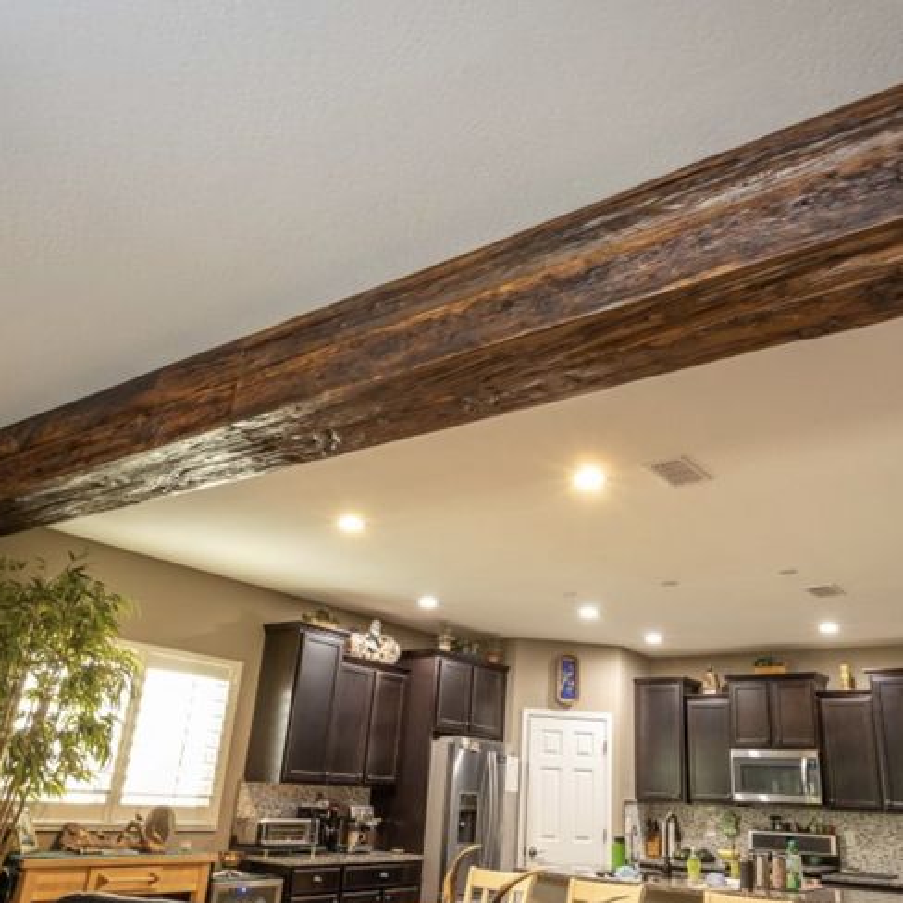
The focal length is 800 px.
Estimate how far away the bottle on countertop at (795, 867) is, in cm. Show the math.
Endpoints: (793, 837), (795, 890)
True span ≈ 31.7 cm
Apparent span = √((795 − 793)² + (890 − 837)²) = 53 px
Depth = focal length × true span ÷ apparent span = 800 × 31.7 ÷ 53 = 478.5 cm
